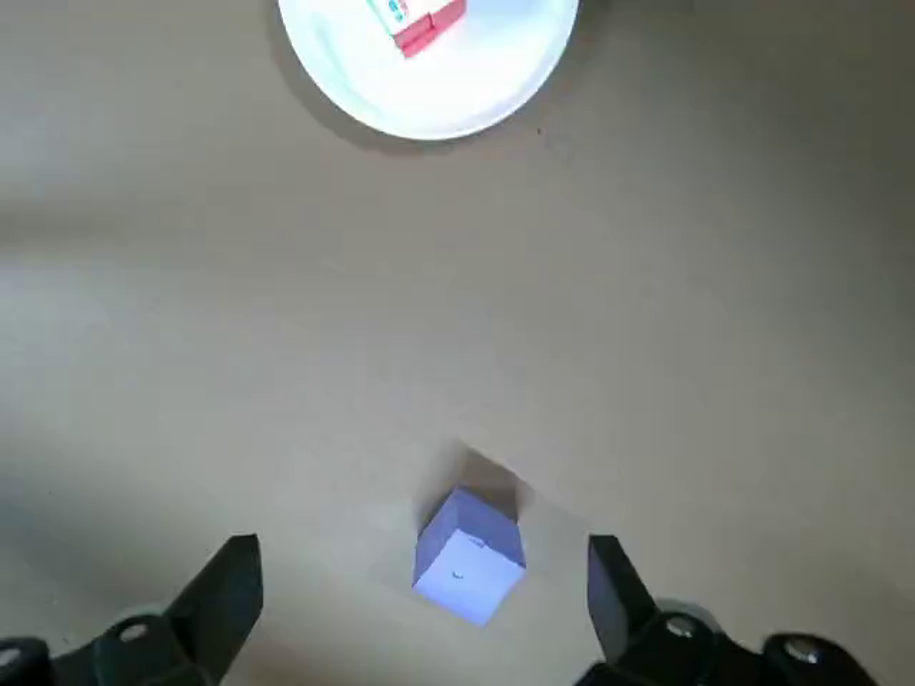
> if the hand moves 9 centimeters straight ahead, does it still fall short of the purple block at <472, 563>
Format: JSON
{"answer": true}
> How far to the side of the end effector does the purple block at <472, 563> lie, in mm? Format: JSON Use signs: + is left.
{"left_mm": -17}
